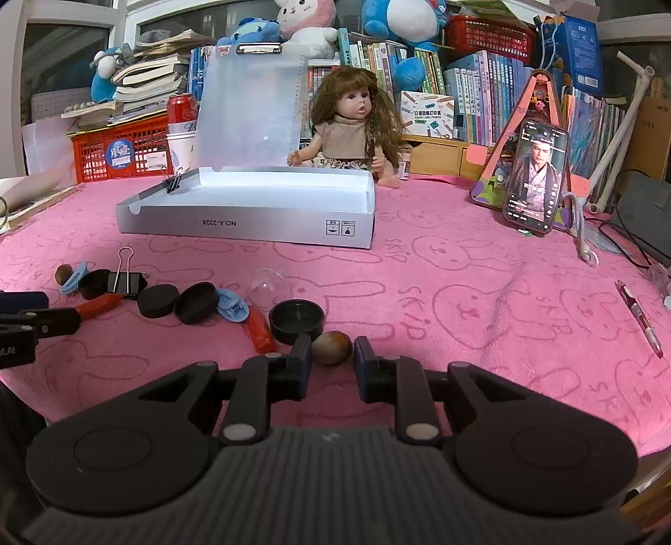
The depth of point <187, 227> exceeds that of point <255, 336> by 130 millimeters.
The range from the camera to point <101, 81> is 550 millimeters.
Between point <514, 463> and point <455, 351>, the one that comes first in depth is point <514, 463>.
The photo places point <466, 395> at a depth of 69 millimeters.
